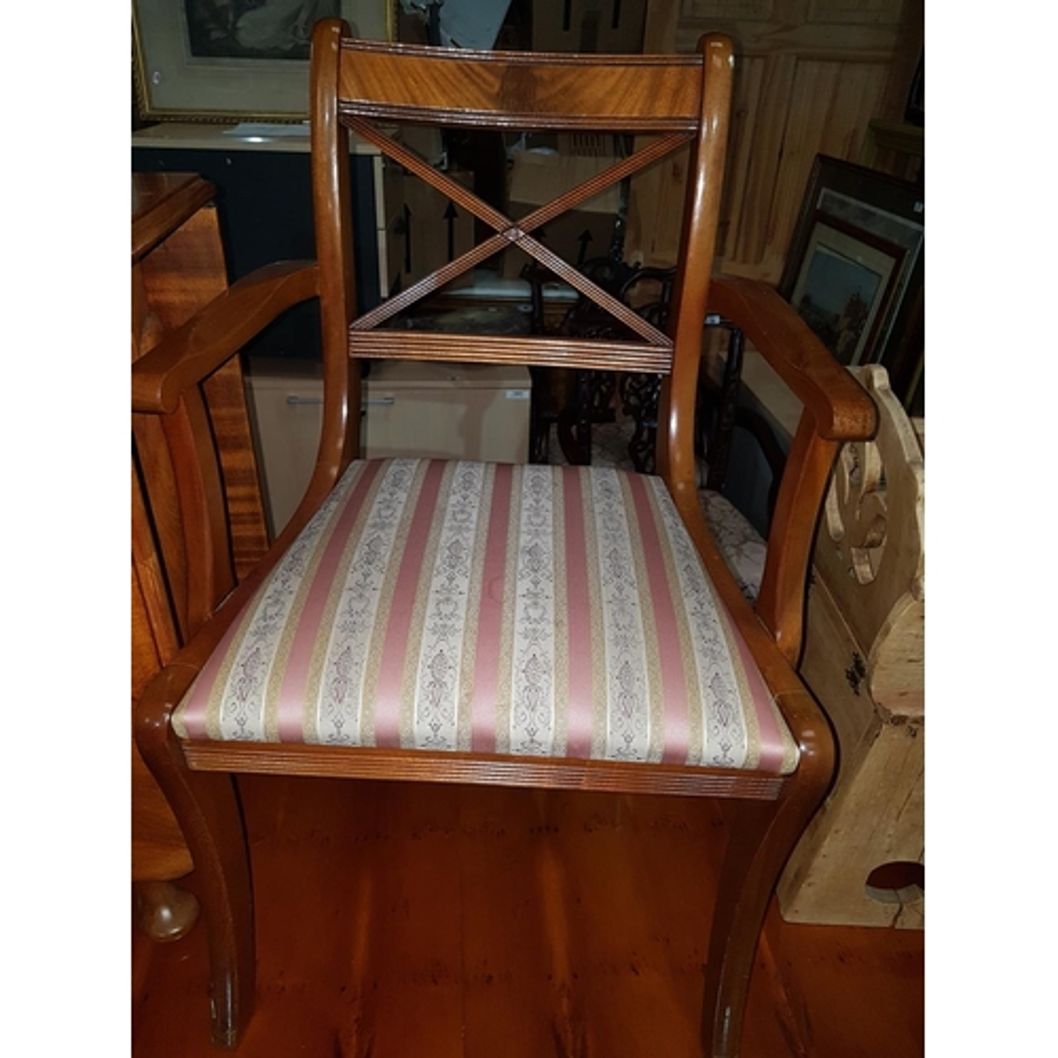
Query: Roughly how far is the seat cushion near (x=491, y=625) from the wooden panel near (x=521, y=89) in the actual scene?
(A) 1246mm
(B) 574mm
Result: B
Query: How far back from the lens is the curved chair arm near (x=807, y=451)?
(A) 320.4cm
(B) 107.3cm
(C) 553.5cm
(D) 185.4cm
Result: B
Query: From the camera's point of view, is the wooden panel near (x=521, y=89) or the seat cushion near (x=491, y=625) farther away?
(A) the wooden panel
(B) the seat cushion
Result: A
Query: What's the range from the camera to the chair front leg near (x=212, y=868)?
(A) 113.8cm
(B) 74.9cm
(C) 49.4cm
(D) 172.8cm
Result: A
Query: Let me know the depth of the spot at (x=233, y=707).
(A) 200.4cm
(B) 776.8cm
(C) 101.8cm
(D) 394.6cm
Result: C
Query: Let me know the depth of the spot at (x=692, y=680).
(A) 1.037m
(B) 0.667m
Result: A
